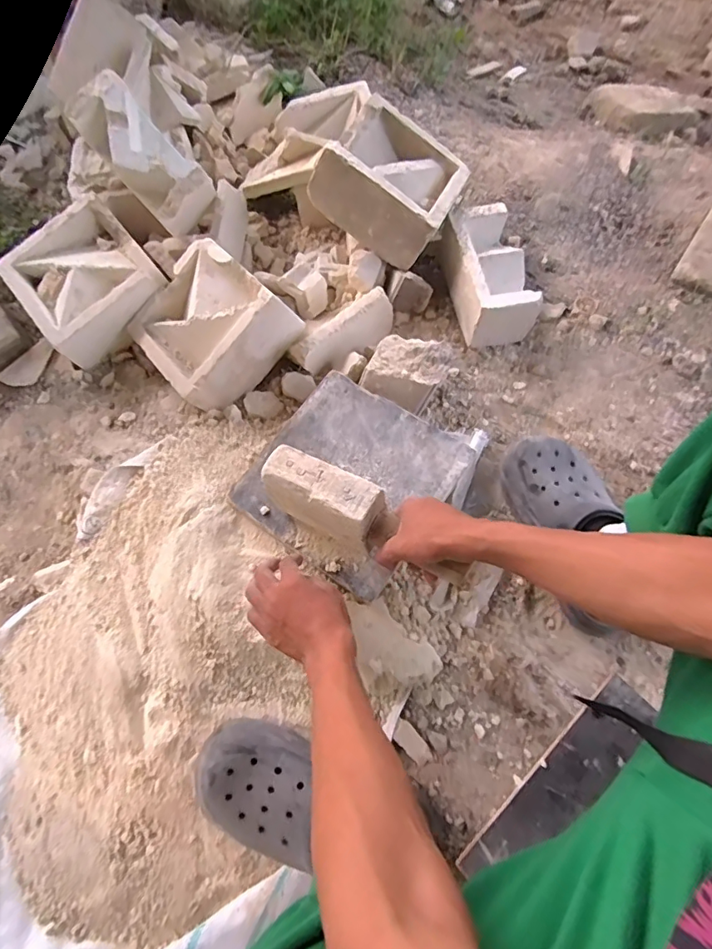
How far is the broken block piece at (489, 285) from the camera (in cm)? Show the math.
Edge pixels: (468, 208), (511, 344)
Actual span ~ 23.3 cm
Span in the image = sqrt((511 - 468)**2 + (344 - 208)**2) = 143 px
Focal length ~ 500 px
Distance = focal length * actual span / span in the image = 500 * 23.3 / 143 = 81.5 cm
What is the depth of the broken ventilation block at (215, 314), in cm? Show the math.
Edge pixels: (175, 264), (281, 358)
Actual span ~ 22.4 cm
Span in the image = sqrt((281 - 175)**2 + (358 - 264)**2) = 142 px
Distance = focal length * actual span / span in the image = 500 * 22.4 / 142 = 78.9 cm
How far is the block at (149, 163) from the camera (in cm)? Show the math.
Edge pixels: (82, 88), (200, 219)
Actual span ~ 27.9 cm
Span in the image = sqrt((200 - 82)**2 + (219 - 88)**2) = 176 px
Distance = focal length * actual span / span in the image = 500 * 27.9 / 176 = 79.3 cm
